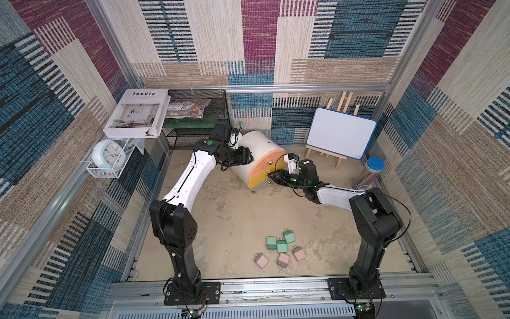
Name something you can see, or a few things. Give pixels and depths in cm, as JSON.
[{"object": "green plug cube one", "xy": [289, 237], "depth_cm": 86.5}, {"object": "aluminium base rail", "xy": [301, 299], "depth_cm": 73.9}, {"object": "green plug cube two", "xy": [271, 244], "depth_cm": 84.3}, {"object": "colourful snack bag", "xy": [178, 107], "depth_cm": 86.0}, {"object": "white board on easel", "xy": [349, 135], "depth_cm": 98.9}, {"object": "black wire shelf rack", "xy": [179, 133], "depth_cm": 117.0}]
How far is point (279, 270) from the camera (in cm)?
80.0
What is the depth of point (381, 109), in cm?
104.6
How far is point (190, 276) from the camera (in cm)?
62.4
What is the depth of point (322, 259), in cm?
83.0
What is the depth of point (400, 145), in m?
0.938
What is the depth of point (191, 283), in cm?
63.3
